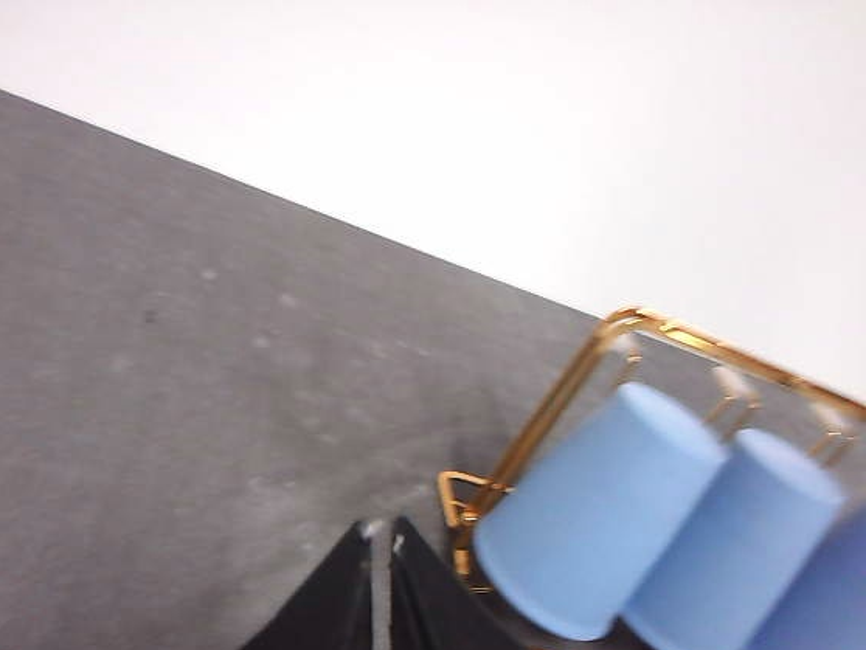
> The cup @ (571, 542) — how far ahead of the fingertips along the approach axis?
Approximately 18.3 cm.
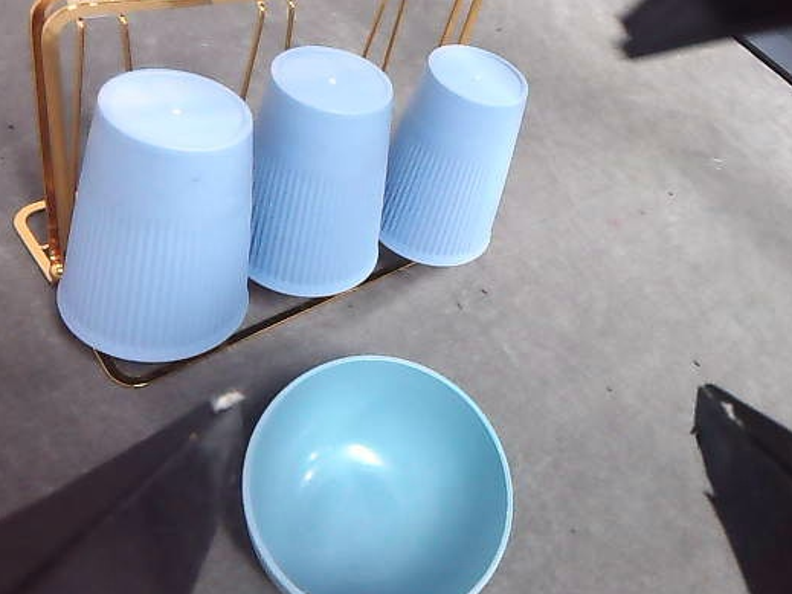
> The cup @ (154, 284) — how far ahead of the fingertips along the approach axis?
Approximately 16.6 cm.
